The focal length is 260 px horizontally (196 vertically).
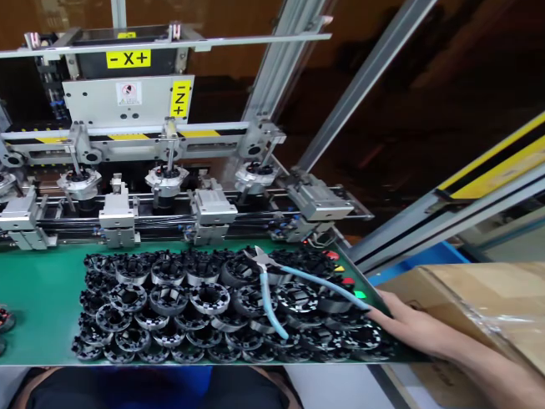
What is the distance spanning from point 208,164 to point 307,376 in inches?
40.66

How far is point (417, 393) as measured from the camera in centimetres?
57.6

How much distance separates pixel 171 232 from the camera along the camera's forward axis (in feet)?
1.944

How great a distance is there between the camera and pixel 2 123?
2.517 ft

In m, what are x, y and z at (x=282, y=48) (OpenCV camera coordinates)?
(0.000, -0.644, 1.082)

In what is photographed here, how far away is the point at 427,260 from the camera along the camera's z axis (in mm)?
1463

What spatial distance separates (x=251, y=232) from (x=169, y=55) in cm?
49.3

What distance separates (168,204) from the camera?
592 mm

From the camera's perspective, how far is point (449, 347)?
1.618ft

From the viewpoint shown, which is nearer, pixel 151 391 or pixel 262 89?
pixel 151 391

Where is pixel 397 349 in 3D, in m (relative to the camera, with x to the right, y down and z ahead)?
(0.173, 0.287, 0.495)

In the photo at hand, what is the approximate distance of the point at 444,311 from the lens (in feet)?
1.902

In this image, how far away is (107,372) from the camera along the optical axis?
0.785 metres

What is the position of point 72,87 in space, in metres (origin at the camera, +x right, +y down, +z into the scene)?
(-0.343, -0.304, 0.442)

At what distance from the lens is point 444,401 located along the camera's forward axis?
564mm

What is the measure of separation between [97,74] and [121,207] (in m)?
0.351

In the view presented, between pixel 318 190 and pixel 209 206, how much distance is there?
7.97 inches

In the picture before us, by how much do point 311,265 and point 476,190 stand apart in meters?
0.240

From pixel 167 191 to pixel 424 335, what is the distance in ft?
1.640
